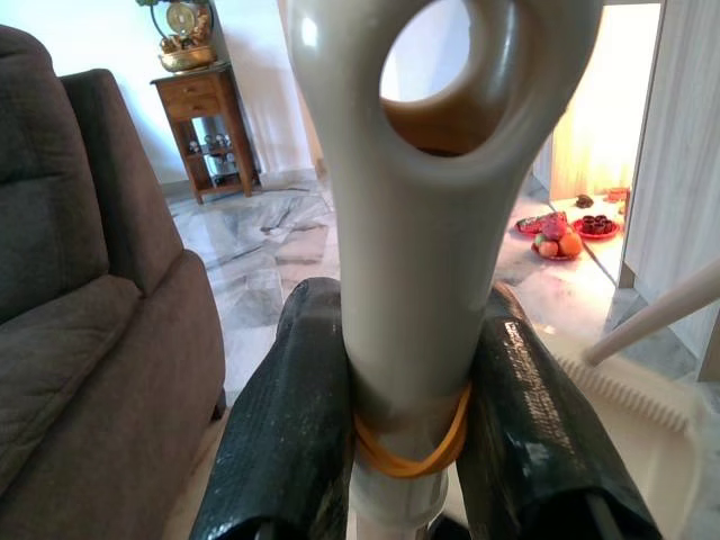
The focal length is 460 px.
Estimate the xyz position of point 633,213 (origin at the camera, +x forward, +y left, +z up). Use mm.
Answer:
(1284, -753, 149)

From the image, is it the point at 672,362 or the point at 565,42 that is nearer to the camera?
the point at 565,42

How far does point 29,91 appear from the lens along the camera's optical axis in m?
0.74

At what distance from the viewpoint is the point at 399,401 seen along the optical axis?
2.66 inches

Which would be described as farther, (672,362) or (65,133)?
(672,362)

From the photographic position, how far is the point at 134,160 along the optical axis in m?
0.86

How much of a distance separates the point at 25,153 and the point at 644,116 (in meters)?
1.37

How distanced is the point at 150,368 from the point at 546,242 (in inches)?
51.17

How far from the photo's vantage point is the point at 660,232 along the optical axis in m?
1.16

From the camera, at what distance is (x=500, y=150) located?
0.07 m

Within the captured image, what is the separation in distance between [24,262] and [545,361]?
3.015 ft

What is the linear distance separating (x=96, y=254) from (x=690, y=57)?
1259mm

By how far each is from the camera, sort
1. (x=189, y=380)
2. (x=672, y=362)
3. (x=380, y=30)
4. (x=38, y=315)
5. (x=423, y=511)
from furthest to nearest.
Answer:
(x=672, y=362), (x=189, y=380), (x=38, y=315), (x=423, y=511), (x=380, y=30)

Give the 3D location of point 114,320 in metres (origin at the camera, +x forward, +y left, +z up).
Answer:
(0.769, 0.424, -0.091)

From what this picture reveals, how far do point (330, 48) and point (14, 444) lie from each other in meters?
0.66

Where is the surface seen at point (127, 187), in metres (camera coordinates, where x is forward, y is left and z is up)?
(0.837, 0.436, 0.145)

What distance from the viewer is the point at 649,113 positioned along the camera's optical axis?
1.17 metres

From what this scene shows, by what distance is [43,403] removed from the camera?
0.59 metres

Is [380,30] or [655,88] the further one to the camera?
[655,88]

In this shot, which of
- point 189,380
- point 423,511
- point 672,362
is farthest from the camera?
point 672,362

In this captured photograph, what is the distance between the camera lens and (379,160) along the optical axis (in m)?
0.07

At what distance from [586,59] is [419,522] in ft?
0.30

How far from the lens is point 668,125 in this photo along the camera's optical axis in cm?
108.5
